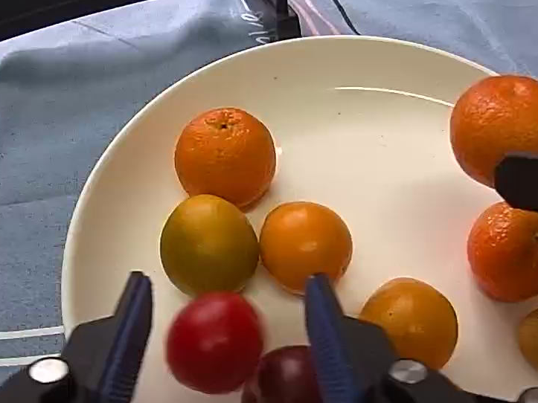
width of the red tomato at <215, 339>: 3.1cm
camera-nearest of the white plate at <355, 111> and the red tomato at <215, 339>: the red tomato
